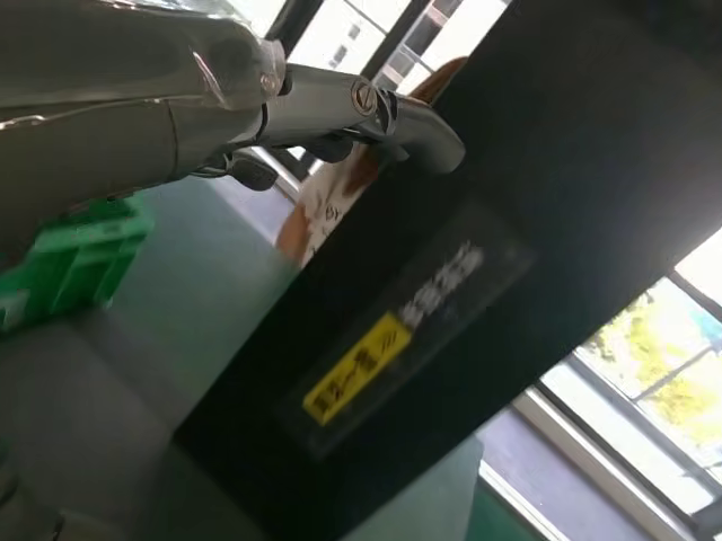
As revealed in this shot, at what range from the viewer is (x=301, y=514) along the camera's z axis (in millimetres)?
338

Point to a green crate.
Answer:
(70, 259)

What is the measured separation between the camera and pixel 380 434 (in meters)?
0.301

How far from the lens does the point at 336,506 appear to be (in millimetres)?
327

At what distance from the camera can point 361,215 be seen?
0.885 feet

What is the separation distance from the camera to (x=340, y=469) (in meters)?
0.318

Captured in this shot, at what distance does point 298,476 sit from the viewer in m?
0.331

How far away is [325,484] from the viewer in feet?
1.065

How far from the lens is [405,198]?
0.260m
